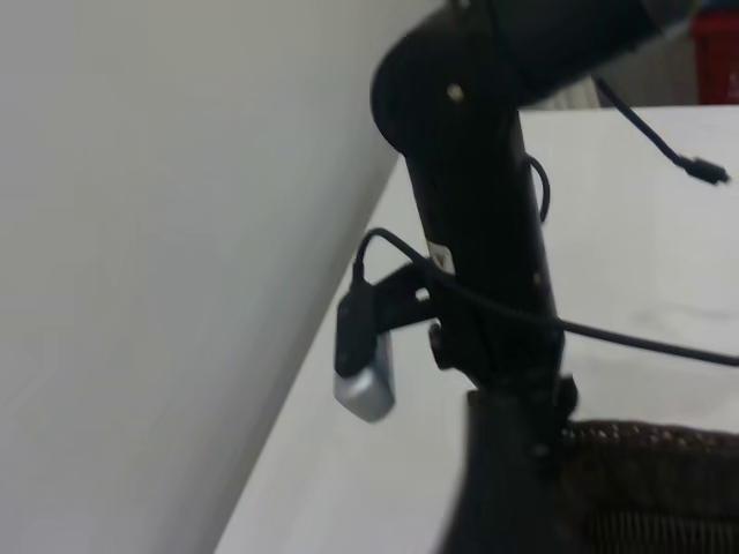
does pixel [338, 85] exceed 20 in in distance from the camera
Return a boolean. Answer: true
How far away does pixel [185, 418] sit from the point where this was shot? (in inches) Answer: roughly 29.9 in
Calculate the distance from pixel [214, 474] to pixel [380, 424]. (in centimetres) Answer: roughly 20.8 cm
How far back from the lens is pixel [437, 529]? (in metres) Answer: roughly 0.669 m
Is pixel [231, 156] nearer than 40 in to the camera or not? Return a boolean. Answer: true
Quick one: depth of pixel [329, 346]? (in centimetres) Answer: roughly 82.0 cm
